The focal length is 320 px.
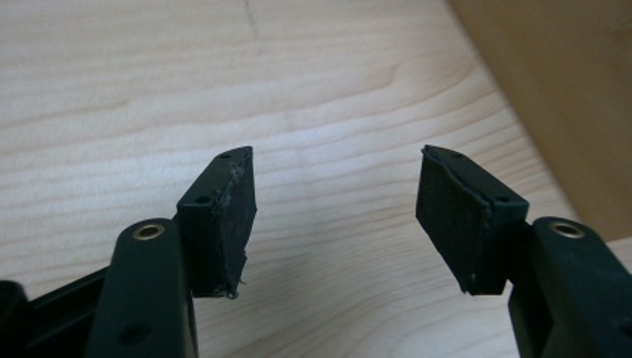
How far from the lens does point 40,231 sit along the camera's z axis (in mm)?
115

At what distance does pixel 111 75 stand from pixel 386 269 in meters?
0.148

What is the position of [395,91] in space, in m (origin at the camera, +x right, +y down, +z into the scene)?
(0.042, -0.044, 0.165)

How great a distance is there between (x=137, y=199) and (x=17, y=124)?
6.0 centimetres

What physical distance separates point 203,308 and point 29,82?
12.4 cm

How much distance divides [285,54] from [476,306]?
0.144 m

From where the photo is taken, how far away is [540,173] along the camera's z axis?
0.514 ft

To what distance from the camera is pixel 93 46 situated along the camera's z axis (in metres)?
0.151

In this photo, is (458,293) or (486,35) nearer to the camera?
(458,293)

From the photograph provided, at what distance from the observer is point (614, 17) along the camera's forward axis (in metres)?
0.119

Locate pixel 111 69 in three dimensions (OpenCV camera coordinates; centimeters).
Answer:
(-9.3, -5.0, 14.7)

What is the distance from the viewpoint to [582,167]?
0.462 ft

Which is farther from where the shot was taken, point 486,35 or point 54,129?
point 486,35

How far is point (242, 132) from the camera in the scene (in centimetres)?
14.4

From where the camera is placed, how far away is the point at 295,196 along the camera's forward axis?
0.443ft

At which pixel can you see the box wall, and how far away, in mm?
[567, 90], 140 mm

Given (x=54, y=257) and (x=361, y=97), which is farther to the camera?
(x=361, y=97)

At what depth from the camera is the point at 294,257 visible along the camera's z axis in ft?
0.410
